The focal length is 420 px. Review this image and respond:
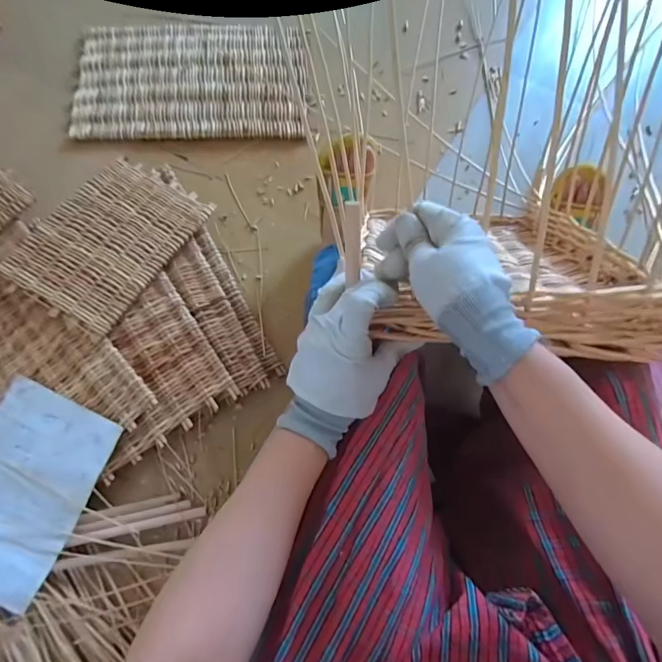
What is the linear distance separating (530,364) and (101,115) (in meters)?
1.04

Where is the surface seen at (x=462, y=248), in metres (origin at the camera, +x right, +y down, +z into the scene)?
(0.099, -0.062, 0.319)

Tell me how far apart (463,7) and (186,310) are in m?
0.97

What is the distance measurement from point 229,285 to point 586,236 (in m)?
0.62

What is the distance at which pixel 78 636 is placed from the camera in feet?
2.21

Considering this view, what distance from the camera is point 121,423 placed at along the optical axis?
710 millimetres

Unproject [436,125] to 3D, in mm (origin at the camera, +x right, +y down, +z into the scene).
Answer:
(238, -462, 954)

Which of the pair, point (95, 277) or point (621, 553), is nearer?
point (621, 553)

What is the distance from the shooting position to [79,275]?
771mm

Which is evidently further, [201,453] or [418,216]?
[201,453]

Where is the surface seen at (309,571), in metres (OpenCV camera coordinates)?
(-0.018, 0.202, 0.357)

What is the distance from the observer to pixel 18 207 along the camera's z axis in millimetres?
820

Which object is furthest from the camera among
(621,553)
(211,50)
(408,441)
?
(211,50)

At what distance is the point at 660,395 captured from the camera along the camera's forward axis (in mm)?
447

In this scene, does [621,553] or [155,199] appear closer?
[621,553]

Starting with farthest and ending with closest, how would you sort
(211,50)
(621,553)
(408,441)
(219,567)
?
1. (211,50)
2. (408,441)
3. (219,567)
4. (621,553)

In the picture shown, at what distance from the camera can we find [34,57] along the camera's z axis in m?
0.99

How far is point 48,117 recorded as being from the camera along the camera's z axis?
3.097ft

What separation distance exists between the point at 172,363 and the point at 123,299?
0.15m

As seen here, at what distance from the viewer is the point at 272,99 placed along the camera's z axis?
3.098ft

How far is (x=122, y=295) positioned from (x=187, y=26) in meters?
0.69

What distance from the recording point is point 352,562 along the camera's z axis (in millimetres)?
367

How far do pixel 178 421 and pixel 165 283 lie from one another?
258mm
